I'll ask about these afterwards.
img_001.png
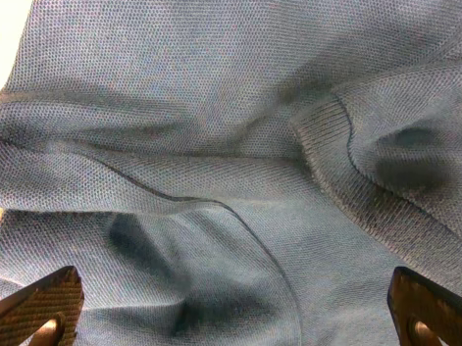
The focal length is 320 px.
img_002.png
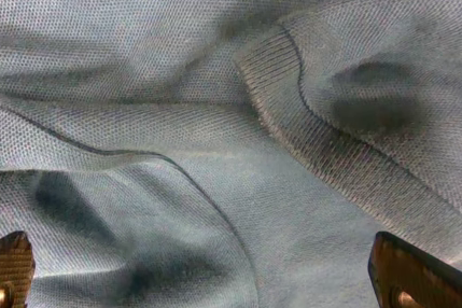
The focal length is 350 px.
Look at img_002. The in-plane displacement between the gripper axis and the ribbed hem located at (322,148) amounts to 0.041 meters to the right and 0.013 meters up.
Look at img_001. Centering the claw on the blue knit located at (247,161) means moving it 0.005 meters to the right and 0.016 meters up.
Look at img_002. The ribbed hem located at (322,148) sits 0.119 meters from the camera.
